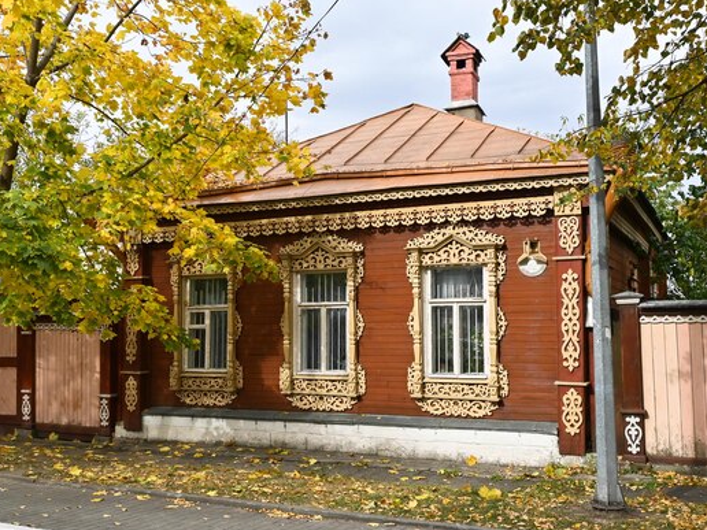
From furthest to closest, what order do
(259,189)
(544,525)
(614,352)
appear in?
(259,189) > (614,352) > (544,525)

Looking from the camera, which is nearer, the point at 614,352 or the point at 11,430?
the point at 614,352

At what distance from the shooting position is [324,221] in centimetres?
1197

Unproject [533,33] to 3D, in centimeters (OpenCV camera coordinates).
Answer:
(166, -214, 714)

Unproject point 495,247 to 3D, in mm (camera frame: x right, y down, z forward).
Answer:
(1993, -250, 10808)

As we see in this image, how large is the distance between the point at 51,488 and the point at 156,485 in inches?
49.8

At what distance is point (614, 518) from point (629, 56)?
4613mm

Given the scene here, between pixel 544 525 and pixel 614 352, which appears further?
pixel 614 352

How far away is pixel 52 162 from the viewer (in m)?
9.47

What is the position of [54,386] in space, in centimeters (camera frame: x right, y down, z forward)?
(-542, 221, 1362)

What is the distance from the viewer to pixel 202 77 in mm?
10168

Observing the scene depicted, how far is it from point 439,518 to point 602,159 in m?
3.87

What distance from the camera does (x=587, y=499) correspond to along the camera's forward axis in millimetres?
8091

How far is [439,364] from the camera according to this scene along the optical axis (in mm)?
11204

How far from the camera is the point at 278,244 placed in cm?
1236

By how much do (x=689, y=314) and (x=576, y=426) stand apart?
6.58 ft

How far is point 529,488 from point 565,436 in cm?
149

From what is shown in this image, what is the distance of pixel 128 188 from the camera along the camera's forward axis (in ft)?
32.0

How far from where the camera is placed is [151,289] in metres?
11.5

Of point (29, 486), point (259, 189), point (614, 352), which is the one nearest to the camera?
point (29, 486)

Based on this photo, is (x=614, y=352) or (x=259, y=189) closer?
(x=614, y=352)

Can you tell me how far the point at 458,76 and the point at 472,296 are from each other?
21.0 ft

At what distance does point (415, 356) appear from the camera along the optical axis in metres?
11.2
